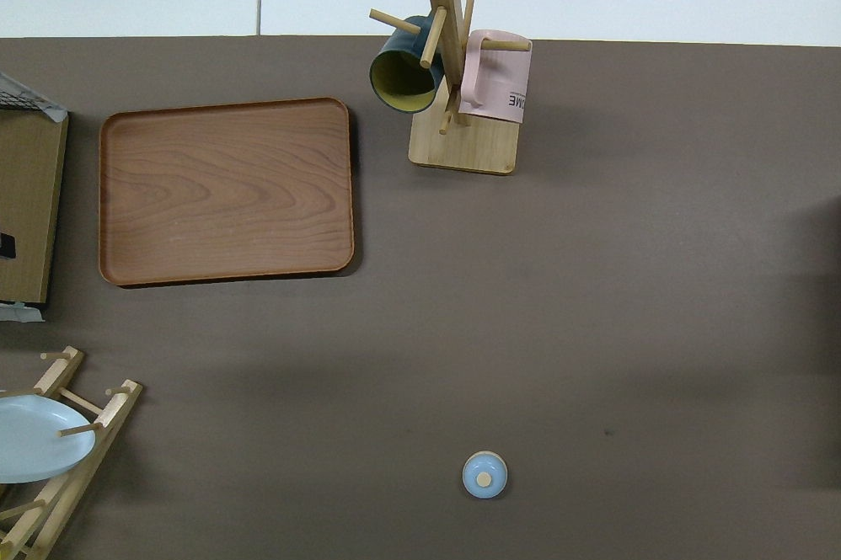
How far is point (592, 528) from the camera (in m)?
0.821
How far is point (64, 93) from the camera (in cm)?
88.4
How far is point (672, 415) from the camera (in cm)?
84.1
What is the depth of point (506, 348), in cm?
84.8
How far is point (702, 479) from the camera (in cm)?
83.5
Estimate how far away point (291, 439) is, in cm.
83.6
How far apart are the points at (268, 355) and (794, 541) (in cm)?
80.7
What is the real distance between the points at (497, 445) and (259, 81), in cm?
66.0
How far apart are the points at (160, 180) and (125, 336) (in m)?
0.239
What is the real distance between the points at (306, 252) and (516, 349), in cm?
34.3
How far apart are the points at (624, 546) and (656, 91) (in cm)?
68.1
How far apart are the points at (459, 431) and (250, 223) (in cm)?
43.7
